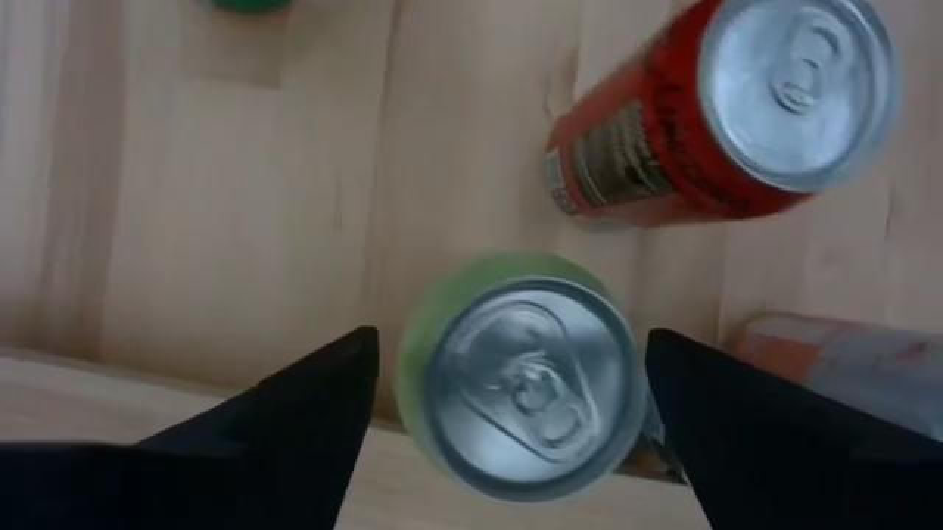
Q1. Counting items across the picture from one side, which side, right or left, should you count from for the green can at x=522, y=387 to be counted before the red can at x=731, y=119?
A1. left

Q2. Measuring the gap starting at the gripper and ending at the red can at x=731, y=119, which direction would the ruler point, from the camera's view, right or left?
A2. right

